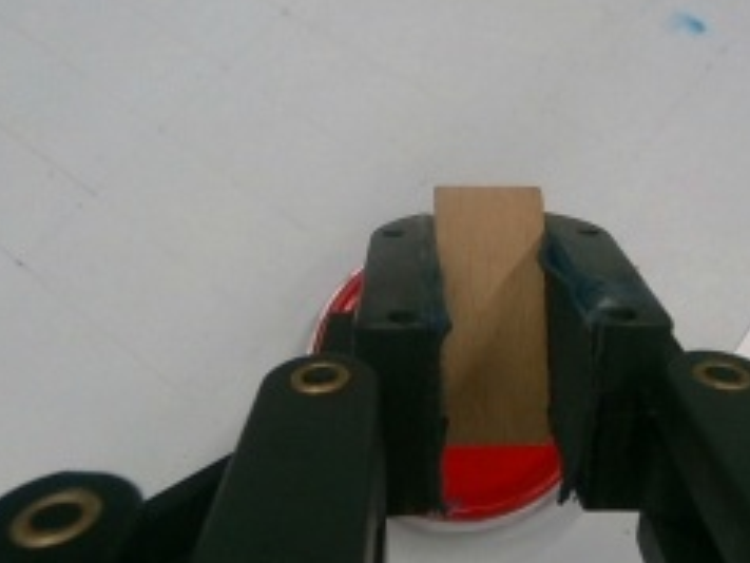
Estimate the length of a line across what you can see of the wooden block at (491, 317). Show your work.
True size ≈ 3.6 cm
Endpoints: (488, 186), (495, 442)
Size in the image = √((495 − 488)² + (442 − 186)²) = 256 px
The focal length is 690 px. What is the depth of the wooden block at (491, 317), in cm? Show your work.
Distance from the camera = focal length × true size / size in the image = 690 × 3.6 / 256 = 9.7 cm
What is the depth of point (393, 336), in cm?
7.9
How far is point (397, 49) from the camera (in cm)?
22.9
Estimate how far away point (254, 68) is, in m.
0.228
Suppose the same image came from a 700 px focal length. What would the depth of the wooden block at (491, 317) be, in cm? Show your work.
Distance from the camera = focal length × true size / size in the image = 700 × 3.6 / 256 = 9.8 cm
